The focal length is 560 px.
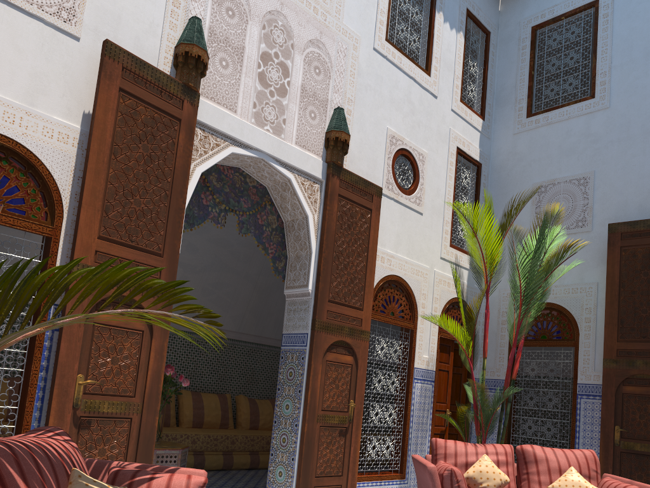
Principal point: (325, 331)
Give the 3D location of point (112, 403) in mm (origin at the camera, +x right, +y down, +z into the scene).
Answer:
(-1065, 360, 2790)

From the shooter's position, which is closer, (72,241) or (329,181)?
(72,241)

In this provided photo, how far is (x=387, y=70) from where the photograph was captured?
4516 mm

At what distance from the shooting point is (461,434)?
4.24 meters

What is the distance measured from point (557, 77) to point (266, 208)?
210 inches

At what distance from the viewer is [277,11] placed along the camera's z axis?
3.69 m

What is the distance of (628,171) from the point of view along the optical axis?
472 cm

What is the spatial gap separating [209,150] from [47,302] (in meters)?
1.75

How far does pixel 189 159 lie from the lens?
10.3 feet

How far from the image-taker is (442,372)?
199 inches

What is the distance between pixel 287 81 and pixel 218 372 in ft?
10.7

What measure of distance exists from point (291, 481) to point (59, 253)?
2.04m

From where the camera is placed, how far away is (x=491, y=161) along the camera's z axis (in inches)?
223

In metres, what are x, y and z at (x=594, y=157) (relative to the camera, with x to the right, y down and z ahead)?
(2.39, -1.55, 4.94)

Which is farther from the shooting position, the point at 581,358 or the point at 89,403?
the point at 581,358

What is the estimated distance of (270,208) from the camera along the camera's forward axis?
13.1 ft

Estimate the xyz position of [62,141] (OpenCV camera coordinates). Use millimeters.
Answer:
(-1278, -927, 2708)

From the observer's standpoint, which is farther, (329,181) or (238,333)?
(238,333)

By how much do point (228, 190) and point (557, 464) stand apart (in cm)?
280

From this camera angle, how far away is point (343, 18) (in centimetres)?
414

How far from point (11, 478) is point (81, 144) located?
5.94 feet

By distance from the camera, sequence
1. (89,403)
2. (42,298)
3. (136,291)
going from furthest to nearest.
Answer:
(89,403)
(136,291)
(42,298)

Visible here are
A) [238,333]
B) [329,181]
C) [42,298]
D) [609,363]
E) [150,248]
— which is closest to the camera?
[42,298]
